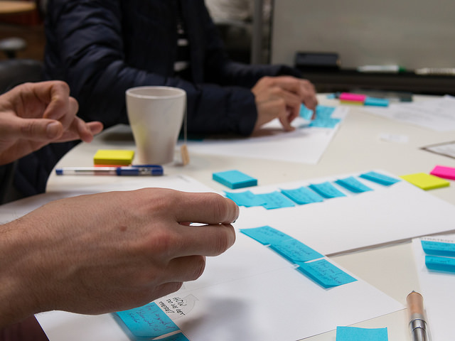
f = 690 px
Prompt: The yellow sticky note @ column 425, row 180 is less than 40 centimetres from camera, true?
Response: no

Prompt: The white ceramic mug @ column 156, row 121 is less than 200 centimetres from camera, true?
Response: yes

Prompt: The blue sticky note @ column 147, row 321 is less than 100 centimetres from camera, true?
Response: yes

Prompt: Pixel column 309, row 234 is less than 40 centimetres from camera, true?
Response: no

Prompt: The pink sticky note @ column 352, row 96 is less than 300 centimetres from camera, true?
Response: yes

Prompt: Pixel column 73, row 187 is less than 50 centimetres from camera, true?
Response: no

